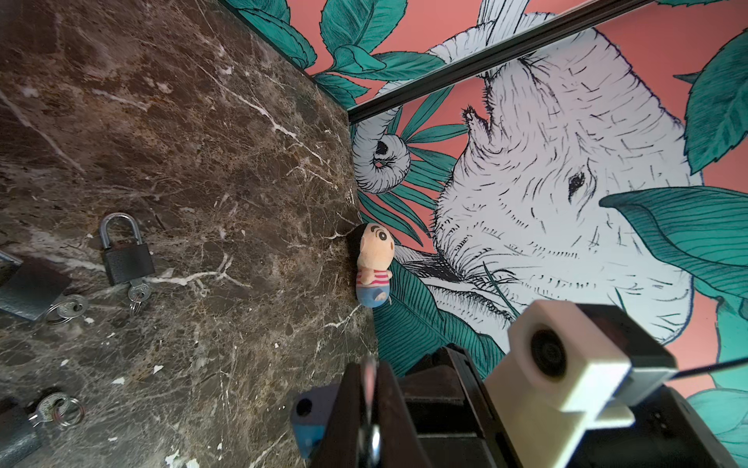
are the fingers sitting to the right of the key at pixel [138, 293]?
A. Yes
B. No
A.

Going from the key at pixel [138, 293] to the padlock at pixel [128, 262], what are the camera-frame left/right, up/down and forward/back distances?
A. 0.1 in left, 1.1 in down, 0.3 in back
B. 0.1 in left, 1.1 in up, 0.3 in back
B.

